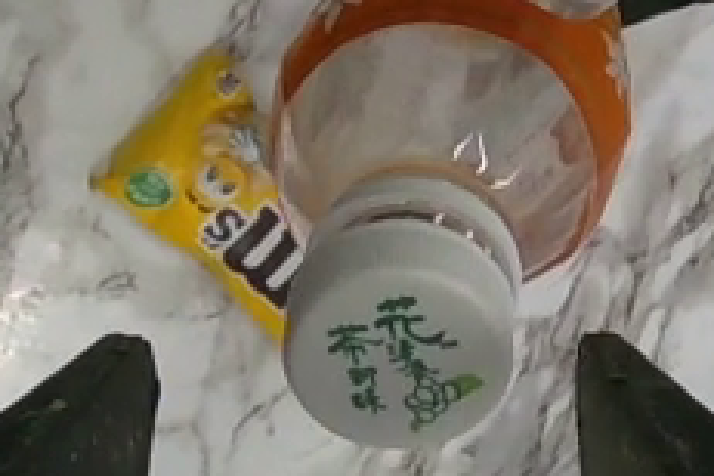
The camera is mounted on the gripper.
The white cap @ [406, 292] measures three centimetres across.
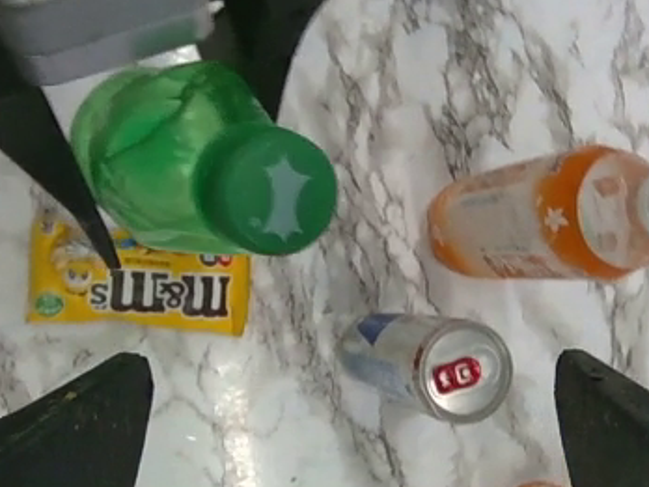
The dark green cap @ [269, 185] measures three centimetres across.
